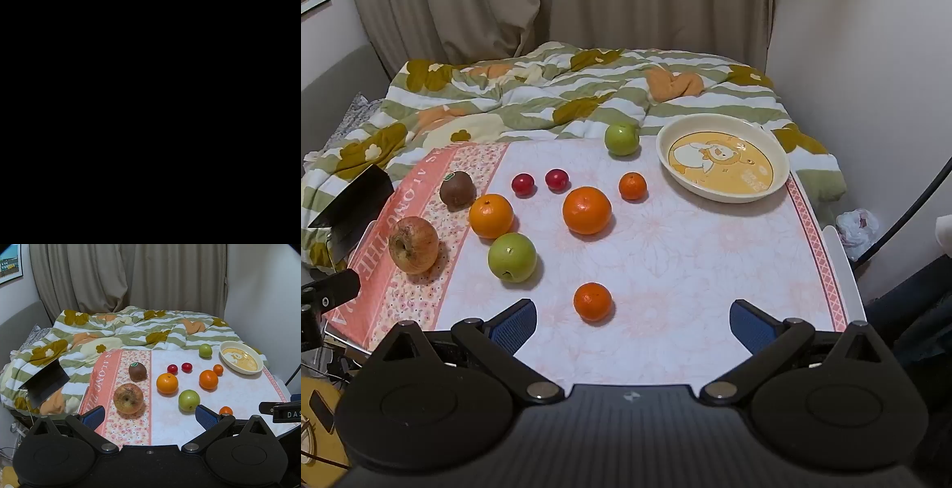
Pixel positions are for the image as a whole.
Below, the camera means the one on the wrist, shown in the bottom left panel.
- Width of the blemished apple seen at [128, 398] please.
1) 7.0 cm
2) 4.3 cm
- 1
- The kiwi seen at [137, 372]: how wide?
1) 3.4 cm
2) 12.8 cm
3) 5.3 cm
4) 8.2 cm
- 3
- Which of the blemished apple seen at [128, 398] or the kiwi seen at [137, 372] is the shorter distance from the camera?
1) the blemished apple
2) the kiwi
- 1
